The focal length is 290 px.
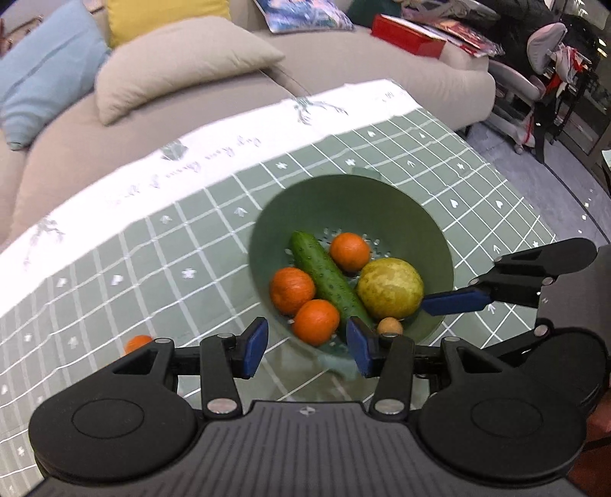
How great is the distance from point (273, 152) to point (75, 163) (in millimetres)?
426

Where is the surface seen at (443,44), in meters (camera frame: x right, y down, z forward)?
(0.528, -0.819, 0.779)

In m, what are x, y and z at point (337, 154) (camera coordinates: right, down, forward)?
(0.048, -0.164, 0.441)

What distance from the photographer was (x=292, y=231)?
0.319 metres

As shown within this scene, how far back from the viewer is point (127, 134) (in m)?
0.456

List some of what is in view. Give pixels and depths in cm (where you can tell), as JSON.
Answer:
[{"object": "green colander bowl", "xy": [382, 206], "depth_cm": 31.8}, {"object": "small brown fruit", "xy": [389, 327]}, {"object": "chair", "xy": [519, 82], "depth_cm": 95.4}, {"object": "cucumber", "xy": [325, 275], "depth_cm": 28.7}, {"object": "green checked cloth", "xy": [152, 267], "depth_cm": 32.0}, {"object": "yellow-green pear", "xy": [390, 288], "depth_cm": 25.9}]

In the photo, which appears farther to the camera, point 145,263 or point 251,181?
point 251,181

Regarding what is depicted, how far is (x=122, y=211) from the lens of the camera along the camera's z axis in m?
0.364

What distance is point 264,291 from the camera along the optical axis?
0.258 meters

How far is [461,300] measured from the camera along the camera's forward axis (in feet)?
0.580

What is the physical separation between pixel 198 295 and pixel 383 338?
0.825 ft

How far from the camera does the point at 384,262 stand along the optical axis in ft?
0.908

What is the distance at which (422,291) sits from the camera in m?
0.268

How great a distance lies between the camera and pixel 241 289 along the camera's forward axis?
0.314 m

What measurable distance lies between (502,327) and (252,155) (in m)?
0.447

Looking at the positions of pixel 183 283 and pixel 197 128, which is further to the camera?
pixel 197 128

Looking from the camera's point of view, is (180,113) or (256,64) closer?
(180,113)

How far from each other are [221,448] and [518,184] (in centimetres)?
152.5
